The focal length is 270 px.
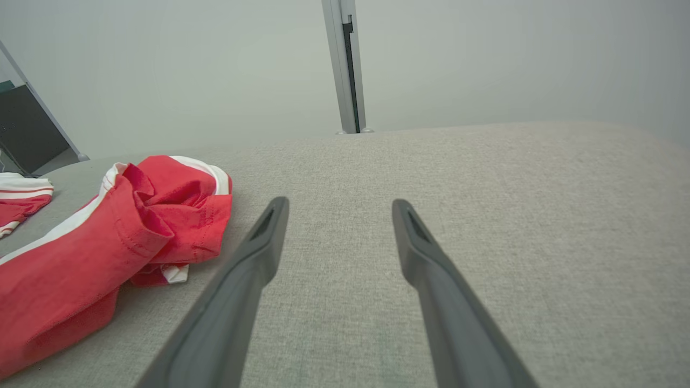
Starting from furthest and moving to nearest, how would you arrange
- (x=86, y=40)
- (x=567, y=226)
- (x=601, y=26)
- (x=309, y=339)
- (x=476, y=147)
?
(x=86, y=40) > (x=601, y=26) > (x=476, y=147) > (x=567, y=226) > (x=309, y=339)

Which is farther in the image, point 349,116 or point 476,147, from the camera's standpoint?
point 349,116

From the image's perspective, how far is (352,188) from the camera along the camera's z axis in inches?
10.32

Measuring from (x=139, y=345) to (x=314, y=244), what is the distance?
0.133 metres

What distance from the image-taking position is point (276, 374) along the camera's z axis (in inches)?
5.61

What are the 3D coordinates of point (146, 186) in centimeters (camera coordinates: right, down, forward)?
(-16.2, -0.3, 21.2)

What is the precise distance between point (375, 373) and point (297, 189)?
181 mm

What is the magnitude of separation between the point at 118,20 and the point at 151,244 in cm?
74.9

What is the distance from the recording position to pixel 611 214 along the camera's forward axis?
19.4cm

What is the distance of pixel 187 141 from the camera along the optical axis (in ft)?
2.577

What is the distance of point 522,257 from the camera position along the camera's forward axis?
0.176 meters

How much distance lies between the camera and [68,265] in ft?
0.526

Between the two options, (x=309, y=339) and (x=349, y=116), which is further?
(x=349, y=116)

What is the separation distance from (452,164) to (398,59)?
388 mm

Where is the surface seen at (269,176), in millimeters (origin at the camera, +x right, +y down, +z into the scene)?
(-86, -17, 305)

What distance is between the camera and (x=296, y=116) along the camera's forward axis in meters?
0.681

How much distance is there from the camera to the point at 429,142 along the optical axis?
0.335 metres
